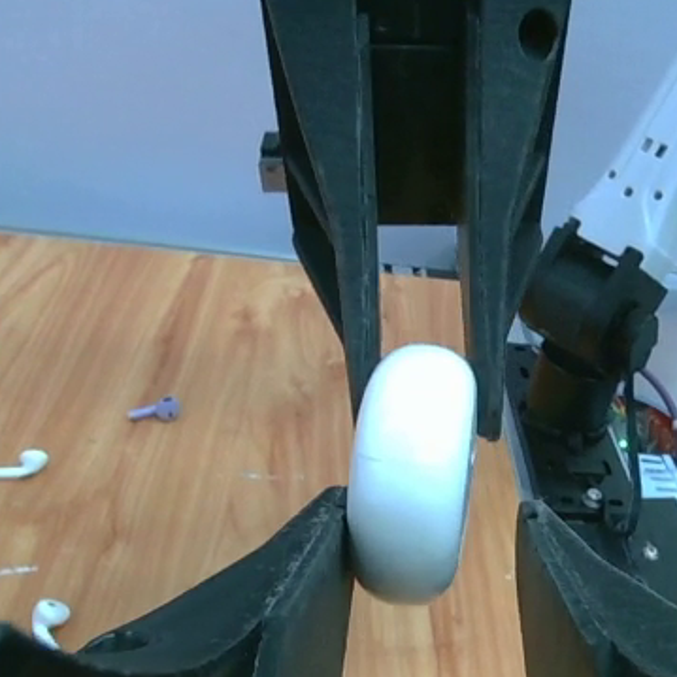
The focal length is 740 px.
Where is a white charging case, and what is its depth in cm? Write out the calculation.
Position in the image: (413, 442)
Opposite edges: (396, 603), (426, 346)
Apparent size = √((426 − 396)² + (603 − 346)²) = 259 px
Real size ≈ 4.6 cm
Depth = focal length × real size ÷ apparent size = 740 × 4.6 ÷ 259 = 13.1 cm
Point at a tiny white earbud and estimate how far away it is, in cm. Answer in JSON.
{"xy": [33, 461], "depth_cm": 43.7}
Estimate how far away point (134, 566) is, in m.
0.401
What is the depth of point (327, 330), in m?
0.619
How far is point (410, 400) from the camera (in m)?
0.124
